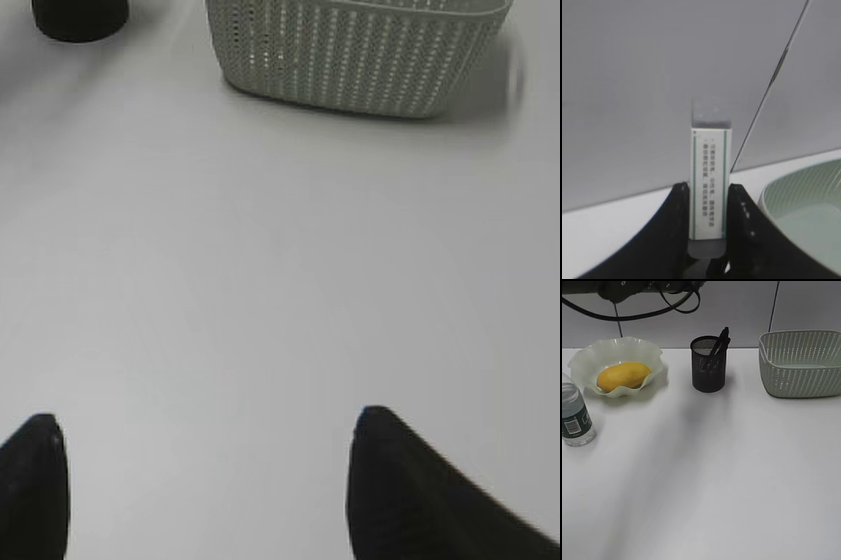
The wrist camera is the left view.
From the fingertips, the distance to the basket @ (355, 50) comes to 16.1 in.
